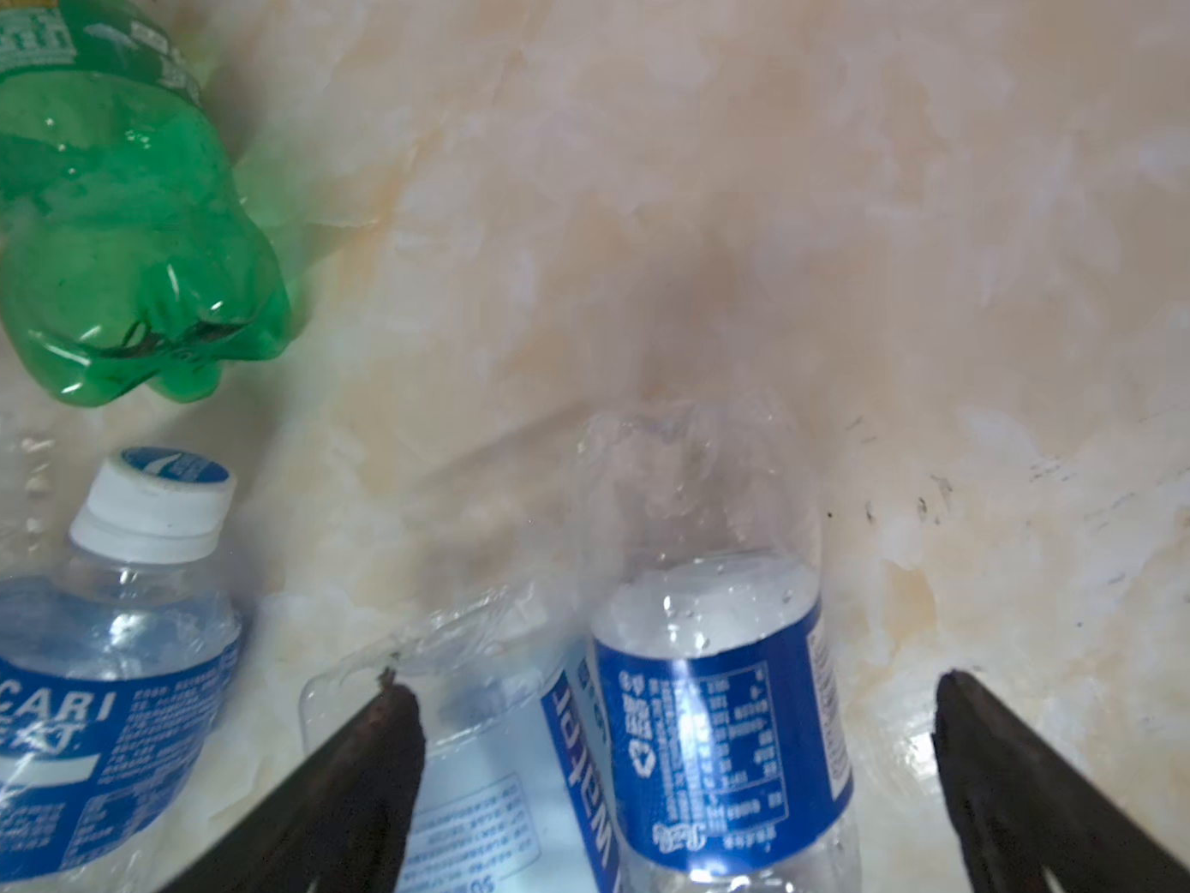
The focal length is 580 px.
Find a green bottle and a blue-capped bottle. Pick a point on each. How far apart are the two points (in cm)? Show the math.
Green bottle: at (137, 281), depth: about 14.6 cm
Blue-capped bottle: at (731, 766), depth: about 11.5 cm
Difference in the image plane: about 17.6 cm
Depth difference = 14.6 - 11.5 = 3.1 cm
Distance = sqrt(difference in the image plane^2 + depth difference^2) = sqrt(17.6^2 + 3.1^2) = 17.9 cm
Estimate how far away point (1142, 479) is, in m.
0.16
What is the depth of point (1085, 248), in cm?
16.8
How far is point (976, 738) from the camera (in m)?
0.08
